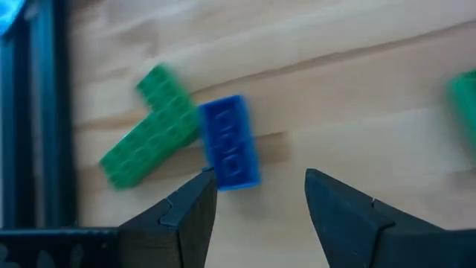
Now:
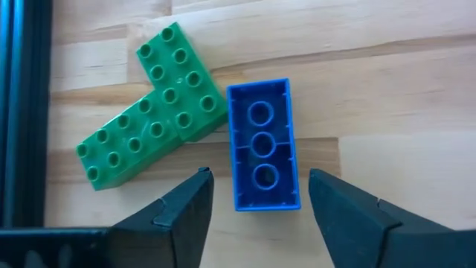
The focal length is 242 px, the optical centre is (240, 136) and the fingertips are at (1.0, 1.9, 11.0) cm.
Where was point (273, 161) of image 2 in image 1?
[237, 154]
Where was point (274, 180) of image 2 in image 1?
[239, 167]
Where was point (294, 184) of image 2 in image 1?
[254, 167]
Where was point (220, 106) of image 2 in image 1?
[196, 119]
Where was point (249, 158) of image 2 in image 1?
[220, 154]
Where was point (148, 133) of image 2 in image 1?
[148, 145]
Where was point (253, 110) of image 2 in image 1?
[220, 119]
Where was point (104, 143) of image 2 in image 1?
[118, 155]
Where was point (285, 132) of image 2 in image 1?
[242, 133]
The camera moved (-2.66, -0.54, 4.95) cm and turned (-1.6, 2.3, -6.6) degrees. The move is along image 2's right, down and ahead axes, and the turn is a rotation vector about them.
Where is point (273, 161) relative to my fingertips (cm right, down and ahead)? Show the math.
In image 1: (237, 154)
Lens distortion: small
Without the rotation = (237, 154) rotated by (1.6, -2.3, 6.6) degrees = (226, 146)
Disparity in x = 226 − 273 = -47 px
Pixels from centre = 226 − 240 = -14 px
Depth = (focal length × move right − pixels from centre × move ahead) / disparity = (242 × (-2.66) − (-14) × 4.95) / (-47) = (-643.72 − (-69.3)) / (-47) = -574.42 / (-47) = 12.2 cm
Right of the camera = (x − centre x) × depth / focal length = (273 − 240) × 12.2 / 242 = 1.7 cm
Down from the camera = (y − centre y) × depth / focal length = (161 − 136) × 12.2 / 242 = 1.3 cm
From the fingertips = (right, down, depth) − fingertips = (1.7, 1.3, 12.2) − (1.0, 1.9, 11.0) = (0.7, -0.6, 1.2) cm
Between the fingers? maybe
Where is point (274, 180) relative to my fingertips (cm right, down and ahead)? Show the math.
In image 1: (239, 167)
Lens distortion: small
Without the rotation = (239, 167) rotated by (1.6, -2.3, 6.6) degrees = (226, 159)
Disparity in x = 226 − 274 = -48 px
Pixels from centre = 226 − 240 = -14 px
Depth = (focal length × move right − pixels from centre × move ahead) / disparity = (242 × (-2.66) − (-14) × 4.95) / (-48) = (-643.72 − (-69.3)) / (-48) = -574.42 / (-48) = 12.0 cm
Right of the camera = (x − centre x) × depth / focal length = (274 − 240) × 12.0 / 242 = 1.7 cm
Down from the camera = (y − centre y) × depth / focal length = (180 − 136) × 12.0 / 242 = 2.2 cm
From the fingertips = (right, down, depth) − fingertips = (1.7, 2.2, 12.0) − (1.0, 1.9, 11.0) = (0.7, 0.3, 1.0) cm
Between the fingers? maybe
